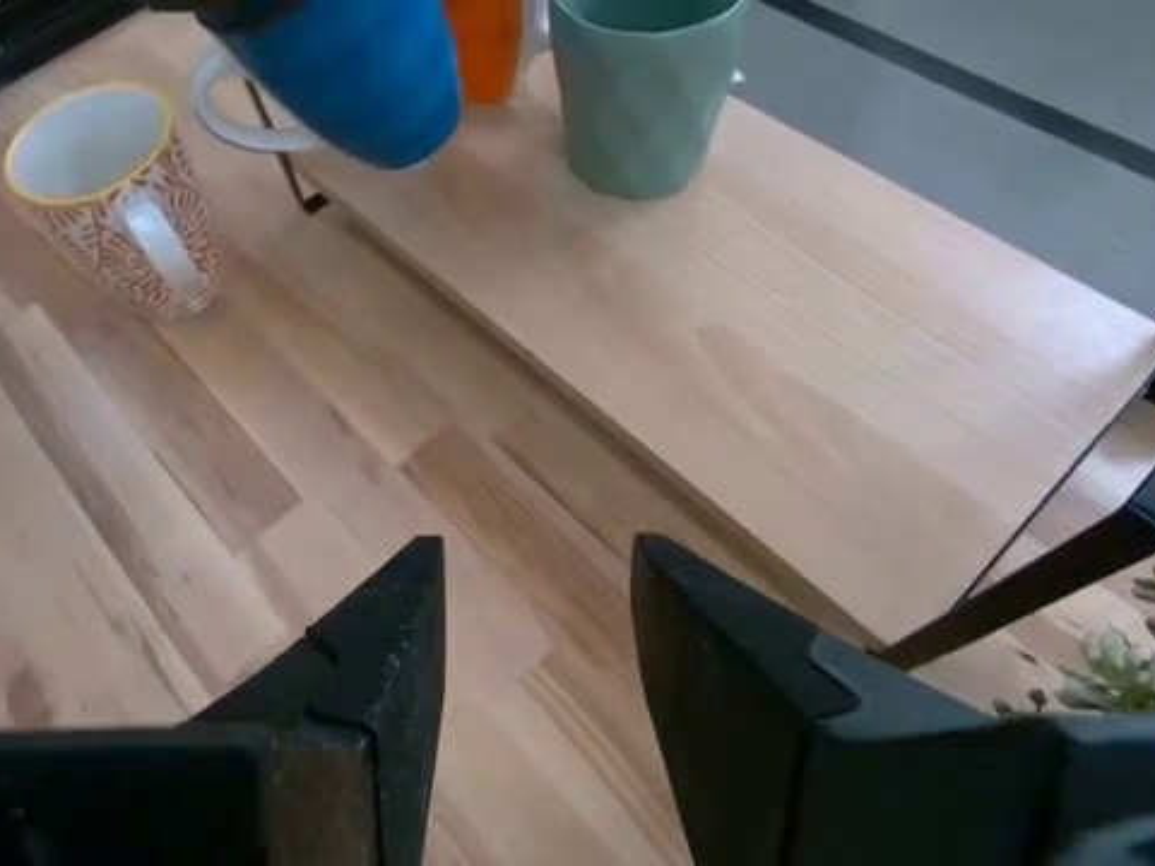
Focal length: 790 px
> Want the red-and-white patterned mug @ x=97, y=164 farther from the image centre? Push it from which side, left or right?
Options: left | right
right
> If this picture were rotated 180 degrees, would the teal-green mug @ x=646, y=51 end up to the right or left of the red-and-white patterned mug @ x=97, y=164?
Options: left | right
left
